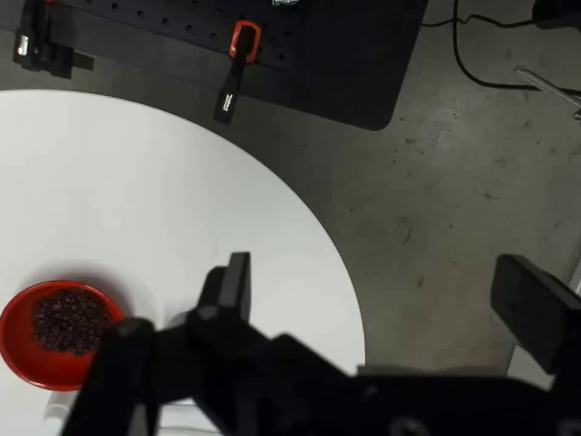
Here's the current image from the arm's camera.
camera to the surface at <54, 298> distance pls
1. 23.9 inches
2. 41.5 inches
1
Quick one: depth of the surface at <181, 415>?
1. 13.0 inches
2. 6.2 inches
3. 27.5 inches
3
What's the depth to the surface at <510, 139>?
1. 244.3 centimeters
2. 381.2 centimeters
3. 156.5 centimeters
3
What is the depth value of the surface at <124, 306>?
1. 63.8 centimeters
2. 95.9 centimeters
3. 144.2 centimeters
1
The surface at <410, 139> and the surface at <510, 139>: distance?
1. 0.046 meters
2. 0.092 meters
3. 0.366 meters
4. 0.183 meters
3
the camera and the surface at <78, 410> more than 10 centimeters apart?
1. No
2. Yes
1
